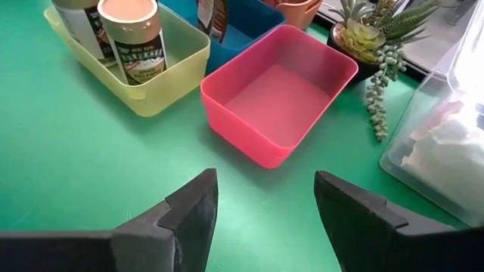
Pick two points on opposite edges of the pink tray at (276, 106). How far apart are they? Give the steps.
Real size ~ 14.3 cm
Edges: (234, 56), (316, 121)
Size in pixels = sqrt((316 - 234)**2 + (121 - 56)**2) = 105 px
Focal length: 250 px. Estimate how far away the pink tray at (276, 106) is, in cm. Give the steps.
Depth = focal length * real size / size in pixels = 250 * 14.3 / 105 = 34.0 cm
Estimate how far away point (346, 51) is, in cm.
35.3
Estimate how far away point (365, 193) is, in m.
0.081
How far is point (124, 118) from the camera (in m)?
0.311
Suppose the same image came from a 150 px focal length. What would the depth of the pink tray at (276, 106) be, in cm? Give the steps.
Depth = focal length * real size / size in pixels = 150 * 14.3 / 105 = 20.4 cm
